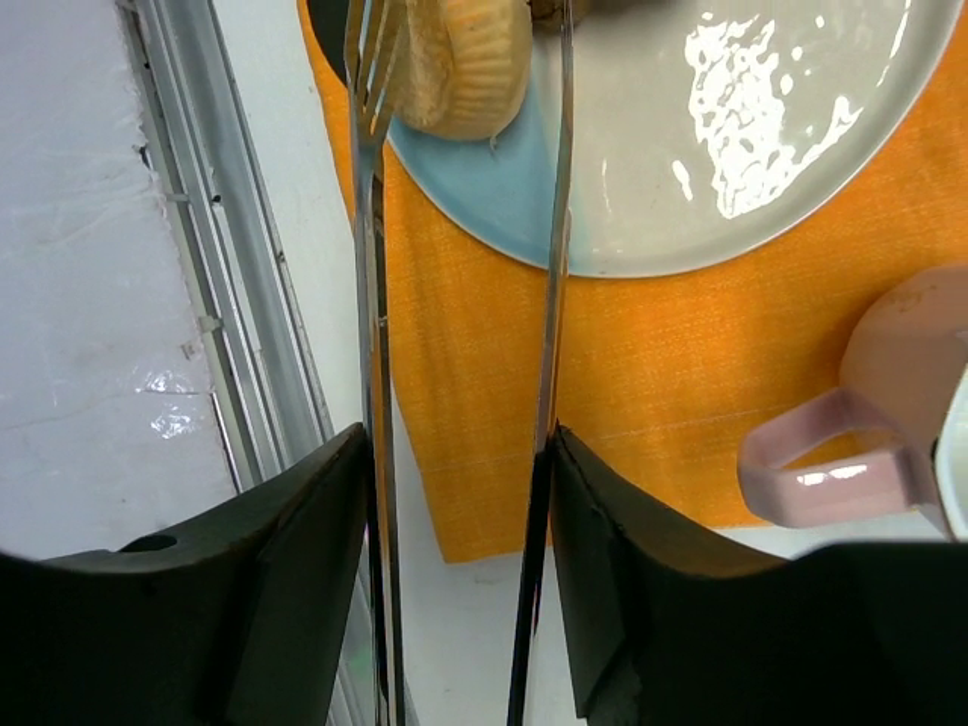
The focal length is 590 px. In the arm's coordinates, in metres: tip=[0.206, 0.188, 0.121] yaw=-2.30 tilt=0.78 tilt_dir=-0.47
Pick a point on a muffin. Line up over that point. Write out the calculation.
Muffin: pixel (462, 61)
Going straight down, the gripper lands at: (531, 379)
Offset right in the image ≈ -0.015 m
Offset up in the image ≈ 0.109 m
Image right, in the arm's axes = (cos(yaw), sin(yaw)) = (cos(-2.30), sin(-2.30)) = (-0.666, -0.746)
Image up, in the arm's axes = (-sin(yaw), cos(yaw)) = (0.746, -0.666)
Move = offset right · image right + offset up · image up = -0.015 · (-0.666, -0.746) + 0.109 · (0.746, -0.666) = (0.091, -0.061) m
Target = tip + move = (0.206, 0.188) + (0.091, -0.061) = (0.297, 0.127) m
Length of the move = √(0.091² + (-0.061)²) = 0.110 m
Lined up before moving (within 0.02 m)? 0.110 ≥ 0.02, so no
